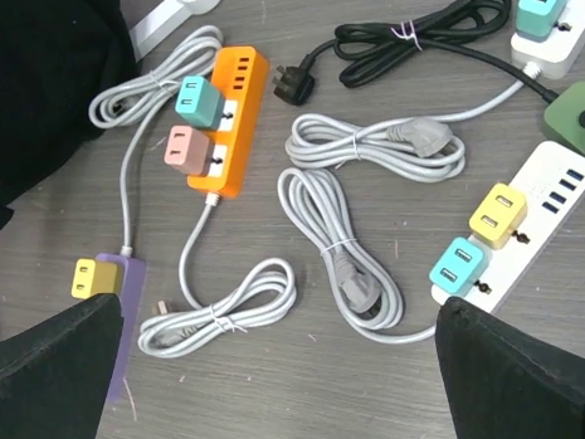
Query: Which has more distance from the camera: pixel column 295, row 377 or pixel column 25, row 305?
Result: pixel column 25, row 305
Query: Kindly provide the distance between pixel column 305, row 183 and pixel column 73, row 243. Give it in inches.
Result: 12.5
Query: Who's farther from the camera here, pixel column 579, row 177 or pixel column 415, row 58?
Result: pixel column 415, row 58
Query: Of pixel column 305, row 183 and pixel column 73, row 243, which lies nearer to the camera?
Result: pixel column 305, row 183
